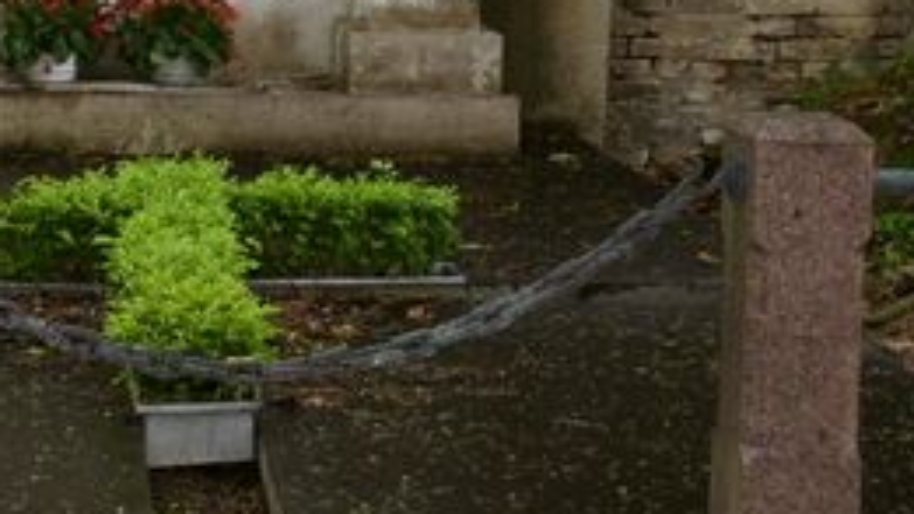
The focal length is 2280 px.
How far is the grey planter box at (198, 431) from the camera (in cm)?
571.9
